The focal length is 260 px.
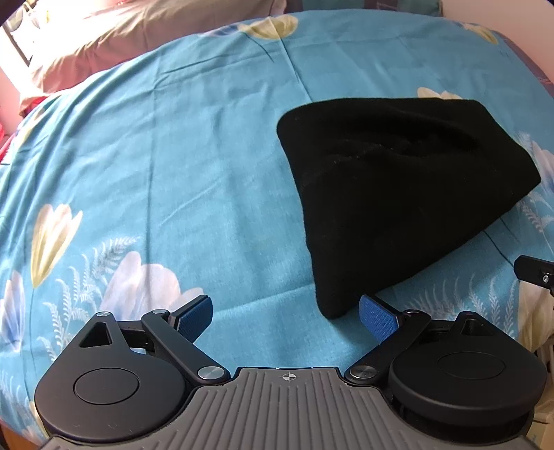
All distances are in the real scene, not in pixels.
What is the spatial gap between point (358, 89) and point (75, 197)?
16.41 inches

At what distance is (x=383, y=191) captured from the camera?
6.83 inches

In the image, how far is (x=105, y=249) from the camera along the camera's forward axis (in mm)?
234

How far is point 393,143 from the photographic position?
0.644 feet

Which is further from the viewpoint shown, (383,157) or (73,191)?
(73,191)

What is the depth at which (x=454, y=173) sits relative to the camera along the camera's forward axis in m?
0.180

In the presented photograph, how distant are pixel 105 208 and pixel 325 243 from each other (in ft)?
0.864

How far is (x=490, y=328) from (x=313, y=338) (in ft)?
0.440

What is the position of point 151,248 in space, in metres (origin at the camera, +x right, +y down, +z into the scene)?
(-0.135, 0.017, 0.233)

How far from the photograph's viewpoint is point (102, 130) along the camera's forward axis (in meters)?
0.307

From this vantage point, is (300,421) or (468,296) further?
(468,296)

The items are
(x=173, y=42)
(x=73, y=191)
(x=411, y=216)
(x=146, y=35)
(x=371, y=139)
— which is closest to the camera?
(x=411, y=216)

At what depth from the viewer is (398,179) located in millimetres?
178

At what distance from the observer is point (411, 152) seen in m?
0.194

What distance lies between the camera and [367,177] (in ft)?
0.575

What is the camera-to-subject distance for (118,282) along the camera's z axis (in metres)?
0.218

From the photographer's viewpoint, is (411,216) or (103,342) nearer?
(103,342)

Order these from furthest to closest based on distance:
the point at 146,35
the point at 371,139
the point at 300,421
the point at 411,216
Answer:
the point at 146,35, the point at 371,139, the point at 411,216, the point at 300,421

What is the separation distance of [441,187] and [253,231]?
0.167 m

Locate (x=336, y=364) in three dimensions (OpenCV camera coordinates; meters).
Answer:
(0.038, 0.099, 0.172)

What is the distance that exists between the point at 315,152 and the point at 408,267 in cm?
10.9

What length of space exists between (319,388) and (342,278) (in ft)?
0.367

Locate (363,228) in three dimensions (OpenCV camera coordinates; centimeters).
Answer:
(5.2, -0.2, 16.7)
